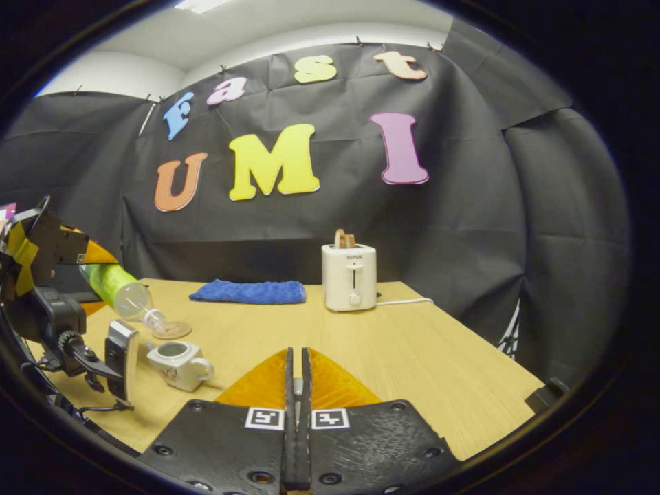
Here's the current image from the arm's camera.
Operator: Identify whichever of the white toaster at (348, 277) and the folded blue cloth at (249, 291) lies farther from the camera.
Robot: the folded blue cloth
Operator: What's the distance from my viewpoint to the coaster at (171, 330), in centimetres?
Robot: 33.6 centimeters
Operator: whether the spot at (327, 304) is farther from the viewer than the wooden table at (409, 357)
Robot: yes
Operator: Judging by depth only, is the spot at (279, 203) nearer to the viewer than the teapot at (179, 361)?
Robot: no
Operator: depth from camera for the spot at (463, 177)
Answer in centimetres.
Robot: 61.0 centimeters
